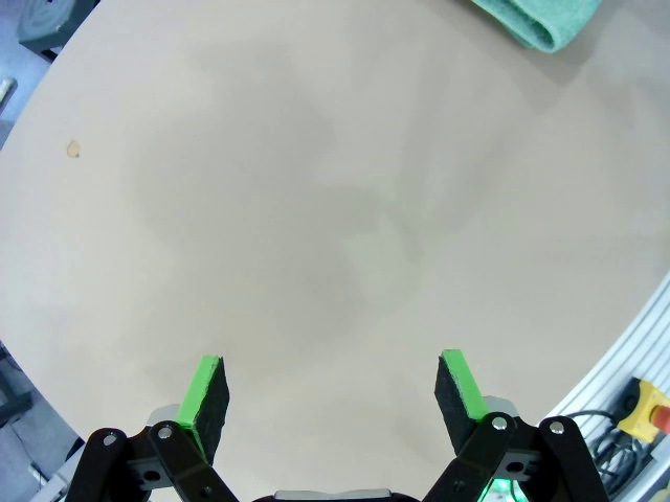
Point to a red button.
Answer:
[662, 418]

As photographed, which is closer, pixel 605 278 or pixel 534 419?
pixel 605 278

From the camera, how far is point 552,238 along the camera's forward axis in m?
0.28

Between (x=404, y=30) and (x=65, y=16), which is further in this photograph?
(x=65, y=16)

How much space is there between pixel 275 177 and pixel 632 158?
319 millimetres

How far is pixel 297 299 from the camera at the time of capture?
295 mm

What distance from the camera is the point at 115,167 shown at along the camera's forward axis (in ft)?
0.94

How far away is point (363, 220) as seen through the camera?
0.929ft

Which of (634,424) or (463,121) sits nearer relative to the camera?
(463,121)

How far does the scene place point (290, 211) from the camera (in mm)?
285

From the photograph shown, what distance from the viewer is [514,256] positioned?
0.28 metres

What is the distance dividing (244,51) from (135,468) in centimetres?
28.9

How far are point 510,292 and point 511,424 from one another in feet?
0.71

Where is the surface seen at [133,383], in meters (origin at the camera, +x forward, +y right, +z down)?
(0.315, -0.191, 0.120)

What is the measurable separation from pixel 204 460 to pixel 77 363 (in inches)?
13.09

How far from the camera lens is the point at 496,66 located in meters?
0.26

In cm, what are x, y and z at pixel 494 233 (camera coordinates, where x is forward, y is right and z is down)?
(28.0, 12.6, -1.9)

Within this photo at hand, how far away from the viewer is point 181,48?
26.9 centimetres
